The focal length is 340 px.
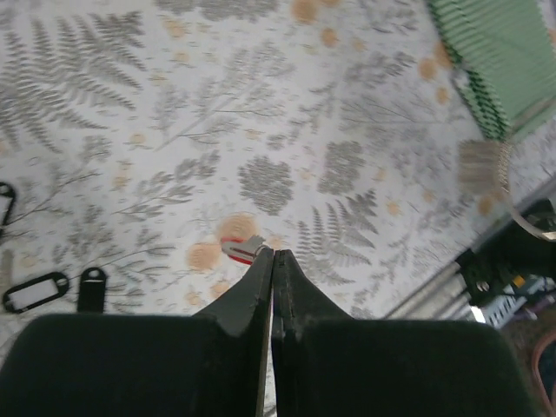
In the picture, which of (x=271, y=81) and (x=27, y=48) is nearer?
(x=27, y=48)

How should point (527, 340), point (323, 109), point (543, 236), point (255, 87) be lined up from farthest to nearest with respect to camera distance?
point (527, 340), point (543, 236), point (323, 109), point (255, 87)

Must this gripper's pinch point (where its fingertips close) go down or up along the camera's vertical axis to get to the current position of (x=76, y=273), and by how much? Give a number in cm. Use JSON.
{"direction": "down", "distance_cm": 3.3}

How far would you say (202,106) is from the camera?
0.323 metres

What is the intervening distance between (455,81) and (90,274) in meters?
0.475

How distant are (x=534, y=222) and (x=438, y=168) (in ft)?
0.636

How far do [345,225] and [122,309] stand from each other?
24.1 cm

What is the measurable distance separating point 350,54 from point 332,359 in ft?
1.338

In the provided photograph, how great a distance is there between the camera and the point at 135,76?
11.83 inches

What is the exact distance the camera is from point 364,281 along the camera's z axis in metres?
0.395

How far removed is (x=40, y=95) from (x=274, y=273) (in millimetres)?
281

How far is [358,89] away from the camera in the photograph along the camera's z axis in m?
0.387

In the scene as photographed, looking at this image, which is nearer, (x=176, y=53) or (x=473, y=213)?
(x=176, y=53)

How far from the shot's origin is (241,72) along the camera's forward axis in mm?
336

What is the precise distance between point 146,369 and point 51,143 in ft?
1.028

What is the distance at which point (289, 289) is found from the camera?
0.308 ft

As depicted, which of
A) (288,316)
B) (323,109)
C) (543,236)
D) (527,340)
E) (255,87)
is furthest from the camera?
(527,340)

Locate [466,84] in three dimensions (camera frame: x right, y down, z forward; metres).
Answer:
(0.244, -0.167, 0.436)

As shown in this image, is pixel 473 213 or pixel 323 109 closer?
pixel 323 109

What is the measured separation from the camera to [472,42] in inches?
17.02

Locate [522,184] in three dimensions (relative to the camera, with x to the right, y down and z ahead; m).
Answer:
(0.360, -0.042, 0.495)

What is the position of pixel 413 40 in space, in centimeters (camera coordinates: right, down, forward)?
(16.6, -21.4, 41.5)

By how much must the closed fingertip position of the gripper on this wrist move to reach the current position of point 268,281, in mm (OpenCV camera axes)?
(0, 2, -47)

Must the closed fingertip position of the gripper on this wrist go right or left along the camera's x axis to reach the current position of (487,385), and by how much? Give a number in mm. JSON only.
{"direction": "right", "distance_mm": 22}

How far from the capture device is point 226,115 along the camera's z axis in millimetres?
332

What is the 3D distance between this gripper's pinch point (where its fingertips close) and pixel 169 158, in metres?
0.203

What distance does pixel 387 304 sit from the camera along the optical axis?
407mm
